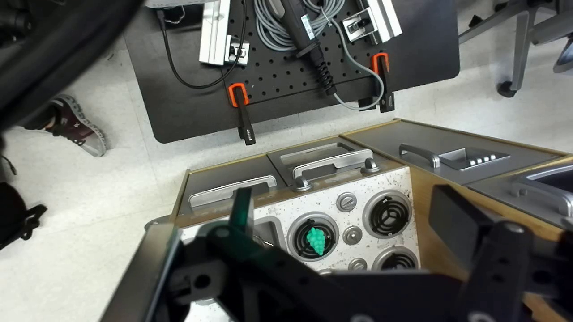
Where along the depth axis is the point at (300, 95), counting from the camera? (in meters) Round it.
Approximately 0.78 m.
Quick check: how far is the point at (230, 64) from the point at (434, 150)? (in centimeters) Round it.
Approximately 59 cm.
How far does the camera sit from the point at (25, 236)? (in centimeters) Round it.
Approximately 122 cm.
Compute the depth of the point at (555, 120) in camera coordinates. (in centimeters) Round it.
Approximately 159 cm.
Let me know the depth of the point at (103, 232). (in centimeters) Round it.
Approximately 133 cm.
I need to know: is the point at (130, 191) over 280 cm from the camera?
No.
